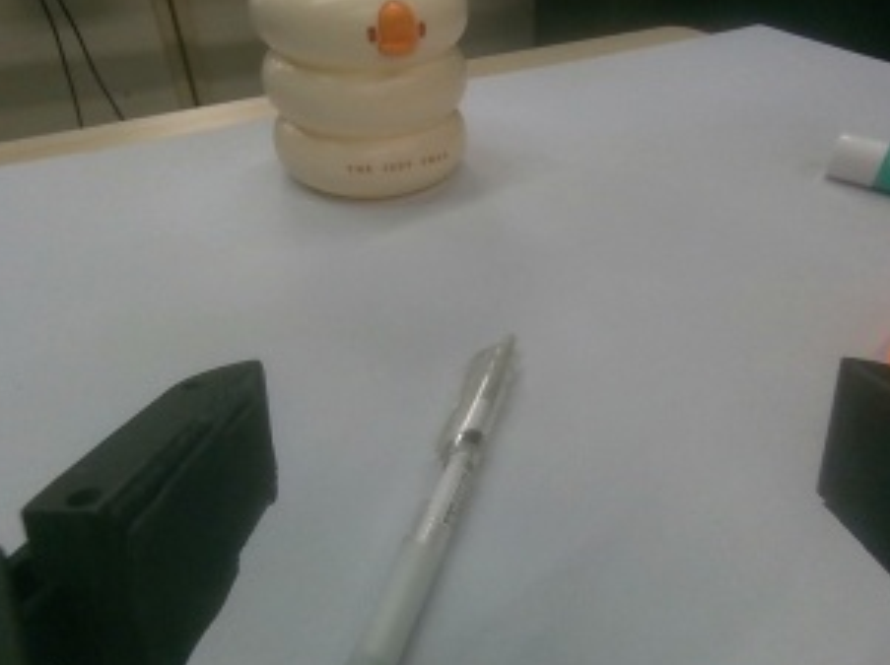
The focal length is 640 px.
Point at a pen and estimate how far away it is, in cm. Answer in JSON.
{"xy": [445, 506], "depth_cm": 18.7}
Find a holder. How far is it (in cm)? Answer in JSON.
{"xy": [362, 90], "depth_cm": 29.2}
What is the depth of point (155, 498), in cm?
6.5
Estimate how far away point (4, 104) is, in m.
1.178
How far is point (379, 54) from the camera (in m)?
0.280
